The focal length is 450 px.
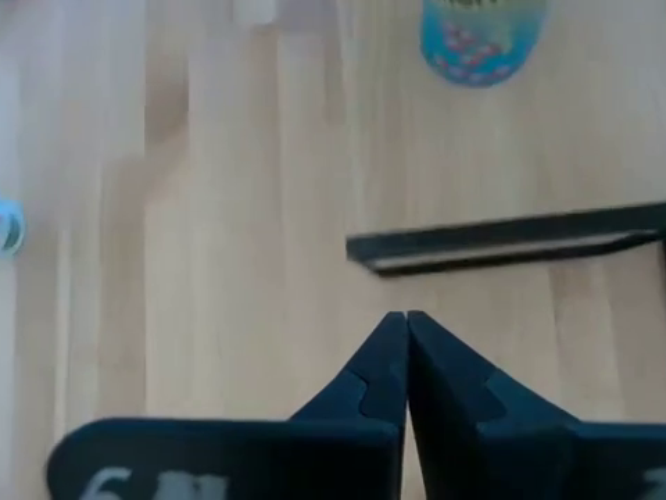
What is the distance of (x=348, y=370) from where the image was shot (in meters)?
0.074

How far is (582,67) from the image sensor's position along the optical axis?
9.93 inches

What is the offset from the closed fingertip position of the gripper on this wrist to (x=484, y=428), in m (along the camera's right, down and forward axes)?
(0.003, 0.003, -0.053)

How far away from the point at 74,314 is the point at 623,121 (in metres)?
0.492

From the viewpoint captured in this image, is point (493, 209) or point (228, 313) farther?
point (228, 313)

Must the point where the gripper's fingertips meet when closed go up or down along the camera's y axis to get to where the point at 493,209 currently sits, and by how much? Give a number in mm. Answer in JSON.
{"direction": "up", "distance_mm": 44}

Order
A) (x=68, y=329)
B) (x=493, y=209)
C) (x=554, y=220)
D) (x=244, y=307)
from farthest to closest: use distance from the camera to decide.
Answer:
(x=68, y=329) > (x=244, y=307) > (x=493, y=209) > (x=554, y=220)

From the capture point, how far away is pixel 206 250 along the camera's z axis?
1.446ft

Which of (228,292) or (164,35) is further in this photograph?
(164,35)

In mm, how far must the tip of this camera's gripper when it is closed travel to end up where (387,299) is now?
297

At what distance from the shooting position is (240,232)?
0.436 metres

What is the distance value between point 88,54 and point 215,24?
0.144m

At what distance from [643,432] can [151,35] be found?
1.806 feet

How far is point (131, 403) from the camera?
43.6 centimetres

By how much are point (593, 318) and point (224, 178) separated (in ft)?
1.185

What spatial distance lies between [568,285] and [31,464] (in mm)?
531

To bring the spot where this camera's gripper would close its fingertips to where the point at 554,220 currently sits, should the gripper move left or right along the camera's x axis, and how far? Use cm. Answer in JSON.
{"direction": "right", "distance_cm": 9.2}

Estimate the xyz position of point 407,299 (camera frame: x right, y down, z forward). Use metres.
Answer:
(0.067, 0.044, 0.400)

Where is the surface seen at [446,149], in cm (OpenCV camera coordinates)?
(6.7, -5.9, 26.1)

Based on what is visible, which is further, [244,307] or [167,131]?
[167,131]

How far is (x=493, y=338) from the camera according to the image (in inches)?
15.06

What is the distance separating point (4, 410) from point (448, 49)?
519 mm

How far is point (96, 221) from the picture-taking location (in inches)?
18.34

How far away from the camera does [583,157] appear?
0.246m

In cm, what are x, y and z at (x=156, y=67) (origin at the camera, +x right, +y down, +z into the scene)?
(-18.2, -18.9, 47.5)

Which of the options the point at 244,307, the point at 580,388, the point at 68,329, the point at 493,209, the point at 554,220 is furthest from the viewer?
the point at 68,329

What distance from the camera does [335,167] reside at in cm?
42.7
